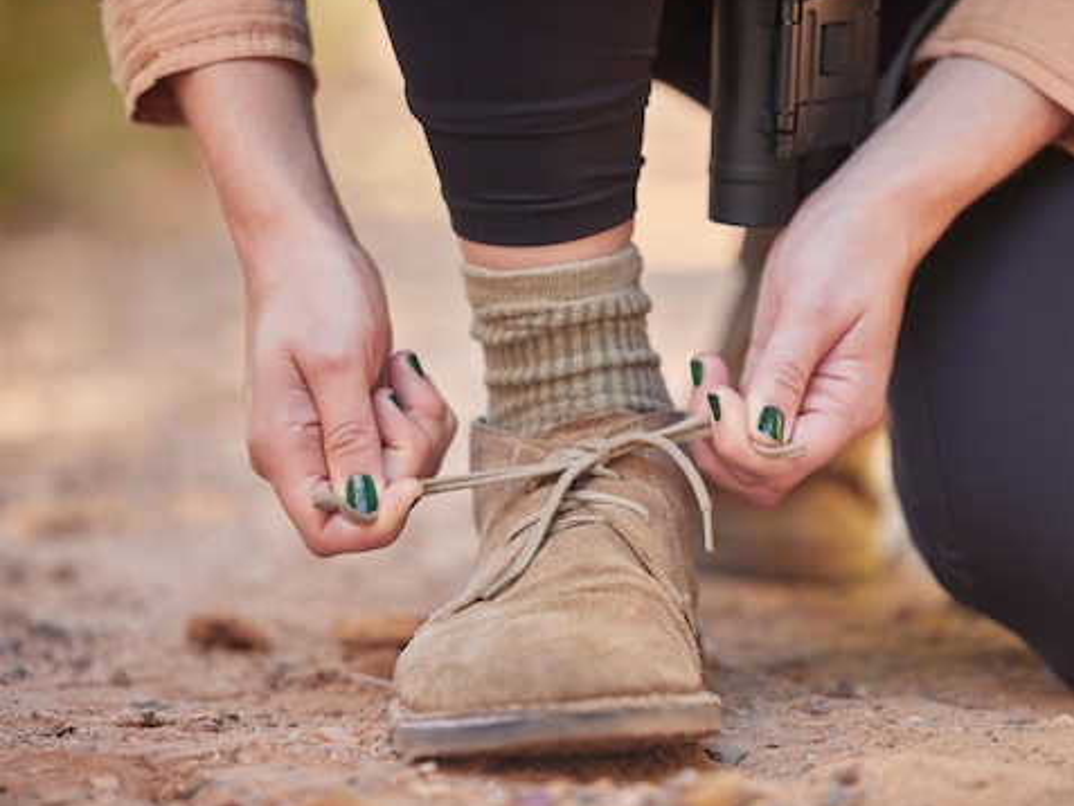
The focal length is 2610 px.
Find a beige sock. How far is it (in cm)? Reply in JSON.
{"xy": [566, 341], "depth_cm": 93.9}
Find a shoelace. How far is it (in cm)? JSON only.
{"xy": [566, 491], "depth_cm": 91.7}
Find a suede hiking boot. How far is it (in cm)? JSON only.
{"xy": [568, 602], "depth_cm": 86.6}
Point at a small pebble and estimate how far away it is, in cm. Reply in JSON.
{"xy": [226, 633], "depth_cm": 110.8}
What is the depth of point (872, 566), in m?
1.363
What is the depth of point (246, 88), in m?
0.951
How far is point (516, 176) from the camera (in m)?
0.913
